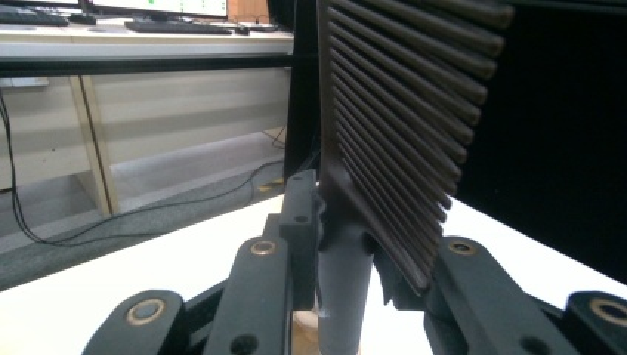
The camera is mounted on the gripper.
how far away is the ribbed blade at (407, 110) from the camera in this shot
around 5.8 cm
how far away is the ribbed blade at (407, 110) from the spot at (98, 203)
around 161.4 cm
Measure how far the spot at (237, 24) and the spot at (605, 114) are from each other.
around 156.9 cm
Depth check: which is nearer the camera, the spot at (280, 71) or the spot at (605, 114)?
the spot at (605, 114)
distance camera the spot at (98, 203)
around 136.4 cm
